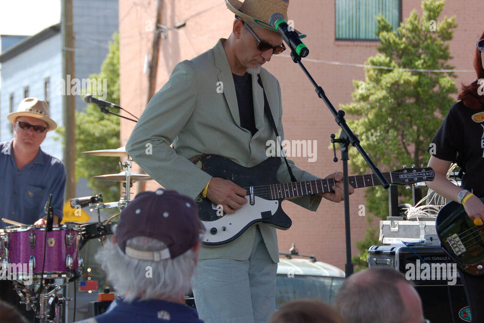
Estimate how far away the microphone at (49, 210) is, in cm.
545.7
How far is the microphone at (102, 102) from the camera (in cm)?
692.6
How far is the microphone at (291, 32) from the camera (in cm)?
330.5
